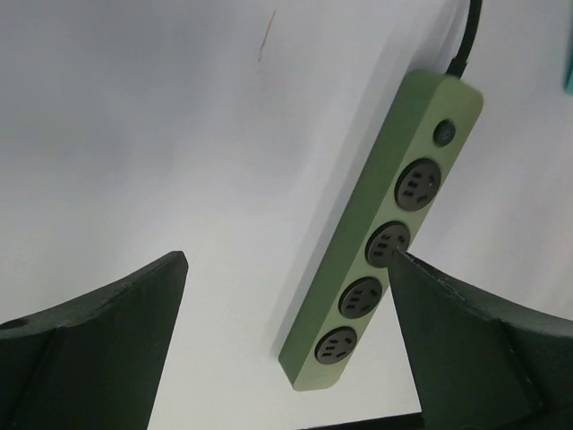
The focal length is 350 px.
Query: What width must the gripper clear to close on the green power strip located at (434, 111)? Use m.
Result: about 0.049 m
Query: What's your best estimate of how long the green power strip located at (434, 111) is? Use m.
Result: about 0.235 m
